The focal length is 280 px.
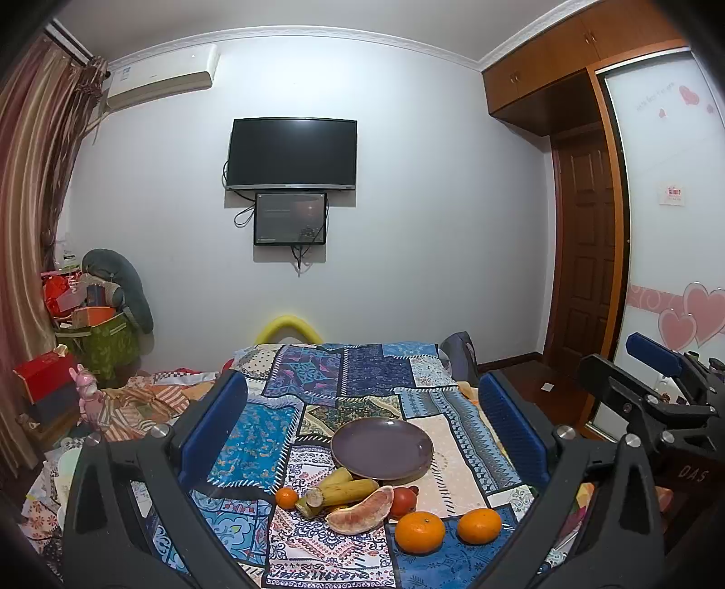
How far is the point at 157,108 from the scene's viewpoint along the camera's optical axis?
1124 mm

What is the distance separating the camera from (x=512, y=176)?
5.910 ft

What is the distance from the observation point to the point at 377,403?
2.184 feet

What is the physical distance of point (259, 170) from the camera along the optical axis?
1.33 m

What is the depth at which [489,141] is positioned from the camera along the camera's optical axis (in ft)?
5.61

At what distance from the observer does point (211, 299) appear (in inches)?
56.43

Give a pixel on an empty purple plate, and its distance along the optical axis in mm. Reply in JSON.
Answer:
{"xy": [382, 447], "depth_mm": 484}

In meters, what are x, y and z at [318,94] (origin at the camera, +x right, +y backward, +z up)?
(-0.276, -1.385, 1.218)

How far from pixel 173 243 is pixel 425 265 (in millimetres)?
1541

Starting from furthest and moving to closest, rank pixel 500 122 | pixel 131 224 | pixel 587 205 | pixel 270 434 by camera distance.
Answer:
1. pixel 500 122
2. pixel 587 205
3. pixel 131 224
4. pixel 270 434

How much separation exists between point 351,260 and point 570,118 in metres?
1.98

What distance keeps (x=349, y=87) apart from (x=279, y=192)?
33.27 inches

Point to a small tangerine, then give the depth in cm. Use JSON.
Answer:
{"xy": [286, 497], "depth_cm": 32.0}

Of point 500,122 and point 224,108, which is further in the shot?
point 500,122

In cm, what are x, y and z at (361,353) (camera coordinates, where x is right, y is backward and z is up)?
(-0.5, -90.1, -19.9)

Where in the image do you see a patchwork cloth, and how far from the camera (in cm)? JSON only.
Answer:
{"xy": [317, 390], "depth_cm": 69.9}

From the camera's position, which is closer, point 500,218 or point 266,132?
point 266,132

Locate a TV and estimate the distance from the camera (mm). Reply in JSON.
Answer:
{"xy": [292, 154], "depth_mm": 1358}

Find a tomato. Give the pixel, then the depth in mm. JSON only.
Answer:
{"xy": [403, 501], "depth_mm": 315}

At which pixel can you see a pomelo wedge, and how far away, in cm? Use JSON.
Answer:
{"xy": [360, 510], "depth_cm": 29.9}

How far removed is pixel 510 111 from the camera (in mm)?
1535

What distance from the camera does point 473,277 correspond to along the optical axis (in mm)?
1835

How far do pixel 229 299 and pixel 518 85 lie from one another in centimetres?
233.6
